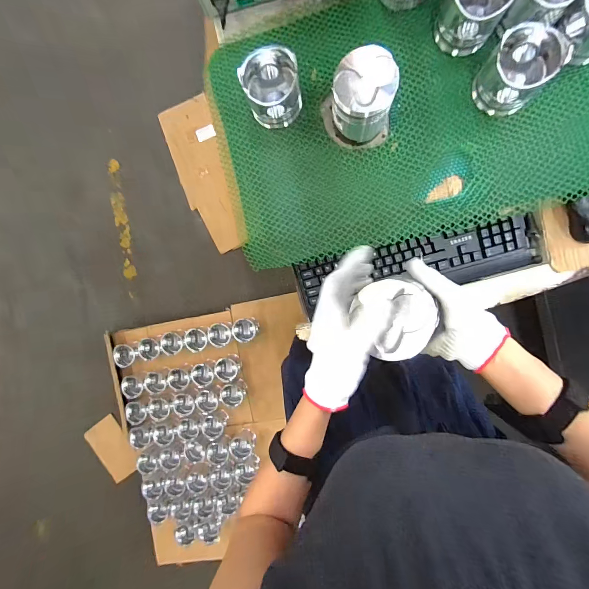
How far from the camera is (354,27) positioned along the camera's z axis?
571 mm

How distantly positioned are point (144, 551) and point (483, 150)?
1.973 metres

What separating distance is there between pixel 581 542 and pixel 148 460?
1.418 metres

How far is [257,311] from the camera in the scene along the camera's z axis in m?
1.273

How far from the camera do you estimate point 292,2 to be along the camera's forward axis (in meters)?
0.597

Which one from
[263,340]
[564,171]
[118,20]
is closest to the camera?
[564,171]

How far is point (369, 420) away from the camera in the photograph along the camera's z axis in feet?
1.388

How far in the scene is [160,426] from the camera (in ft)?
4.038

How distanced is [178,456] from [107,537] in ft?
2.124

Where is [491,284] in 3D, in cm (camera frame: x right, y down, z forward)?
(38.7, -1.8, 63.1)

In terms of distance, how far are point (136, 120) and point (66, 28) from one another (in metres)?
0.453

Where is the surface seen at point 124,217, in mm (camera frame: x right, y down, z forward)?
(-809, -363, 1462)

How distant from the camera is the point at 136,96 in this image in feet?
5.467

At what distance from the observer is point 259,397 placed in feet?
4.166

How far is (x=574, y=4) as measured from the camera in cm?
48.3

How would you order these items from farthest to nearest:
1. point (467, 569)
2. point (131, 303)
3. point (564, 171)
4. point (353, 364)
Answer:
point (131, 303)
point (564, 171)
point (353, 364)
point (467, 569)

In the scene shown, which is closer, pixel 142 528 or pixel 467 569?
pixel 467 569

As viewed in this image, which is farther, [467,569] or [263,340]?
[263,340]

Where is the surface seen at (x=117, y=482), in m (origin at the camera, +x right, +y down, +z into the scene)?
(-0.867, 0.920, 1.447)

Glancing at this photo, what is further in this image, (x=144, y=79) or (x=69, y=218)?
(x=144, y=79)

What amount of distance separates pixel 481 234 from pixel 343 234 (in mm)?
279

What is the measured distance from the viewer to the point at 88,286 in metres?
1.515

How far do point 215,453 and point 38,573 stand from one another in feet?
3.102
